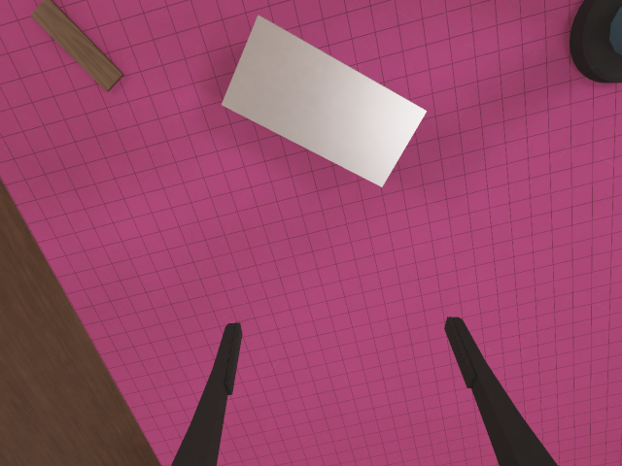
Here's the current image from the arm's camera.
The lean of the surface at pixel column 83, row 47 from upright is 90 degrees.
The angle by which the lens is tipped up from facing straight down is 21 degrees.
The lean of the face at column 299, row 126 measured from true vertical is 90 degrees.
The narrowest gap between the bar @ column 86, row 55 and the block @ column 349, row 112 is 10.3 cm.
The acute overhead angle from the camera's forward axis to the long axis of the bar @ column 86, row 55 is 37 degrees.
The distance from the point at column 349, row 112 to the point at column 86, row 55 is 24.0 cm.
